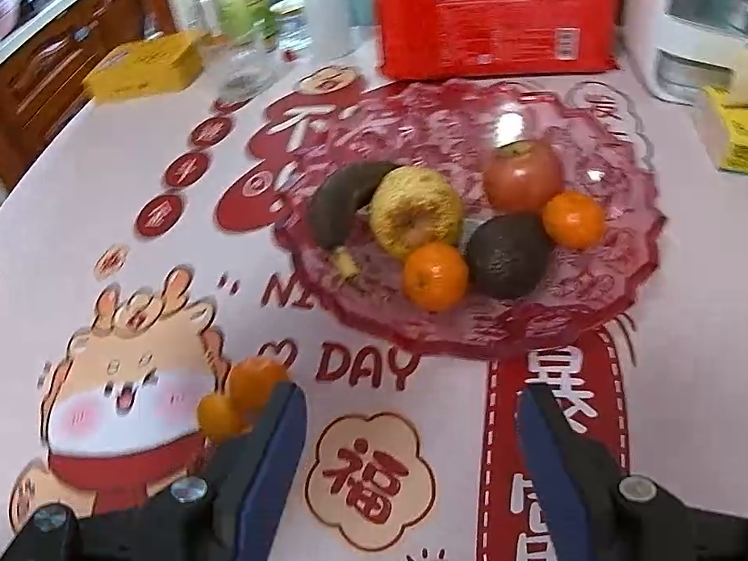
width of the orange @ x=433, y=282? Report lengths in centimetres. Maybe 4.2 centimetres.
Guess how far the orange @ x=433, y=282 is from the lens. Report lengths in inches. About 12.2 inches.
